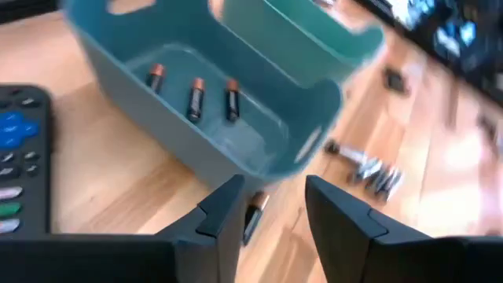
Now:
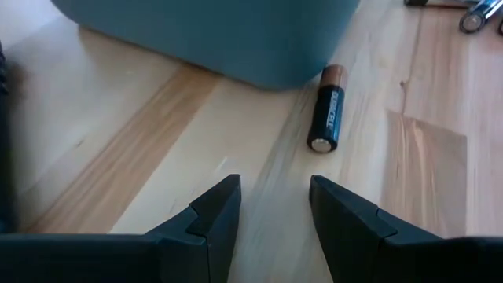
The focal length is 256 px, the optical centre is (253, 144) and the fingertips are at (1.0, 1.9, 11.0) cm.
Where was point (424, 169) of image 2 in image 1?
[289, 269]
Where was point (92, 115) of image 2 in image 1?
[104, 179]
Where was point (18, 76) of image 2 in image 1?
[58, 129]
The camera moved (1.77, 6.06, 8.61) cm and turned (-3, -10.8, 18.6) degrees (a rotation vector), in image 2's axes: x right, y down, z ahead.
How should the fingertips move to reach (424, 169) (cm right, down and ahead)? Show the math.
In image 1: (289, 269)
Lens distortion: small
Without the rotation = (289, 269) rotated by (3, 10.8, -18.6) degrees = (376, 233)
Shift in y = 233 - 169 = 64 px
Pixels from centre = 233 - 144 = 89 px
Depth = (focal length * move down - pixels from centre * move ahead) / shift = (256 * 6.06 - 89 * 8.61) / 64 = (1551.36 - 766.29) / 64 = 785.07 / 64 = 12.3 cm
Right of the camera ≈ 8.4 cm
Down from the camera ≈ 1.2 cm
Offset = (right, down, depth) - fingertips = (8.4, 1.2, 12.3) - (1.0, 1.9, 11.0) = (7.4, -0.7, 1.3) cm
If I closed now, would that point be between the fingertips? no
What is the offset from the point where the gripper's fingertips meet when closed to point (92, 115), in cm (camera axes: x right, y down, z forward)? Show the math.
In image 1: (104, 179)
Lens distortion: small
Without the rotation = (104, 179) rotated by (3, 10.8, -18.6) degrees = (178, 198)
Shift in x = 178 - 92 = 86 px
Pixels from centre = 178 - 253 = -75 px
Depth = (focal length * move right - pixels from centre * move ahead) / shift = (256 * 1.77 - (-75) * 8.61) / 86 = (453.12 - (-645.75)) / 86 = 1098.87 / 86 = 12.8 cm
Right of the camera ≈ -8.2 cm
Down from the camera ≈ -1.5 cm
Offset = (right, down, depth) - fingertips = (-8.2, -1.5, 12.8) - (1.0, 1.9, 11.0) = (-9.2, -3.4, 1.8) cm
If I closed now, would that point be between the fingertips? no
